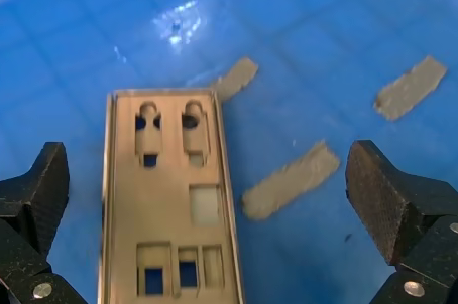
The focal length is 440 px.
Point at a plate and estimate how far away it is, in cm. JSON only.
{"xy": [170, 211], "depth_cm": 15.2}
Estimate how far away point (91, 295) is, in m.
0.143
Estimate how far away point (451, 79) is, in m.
0.199
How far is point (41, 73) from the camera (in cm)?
19.3
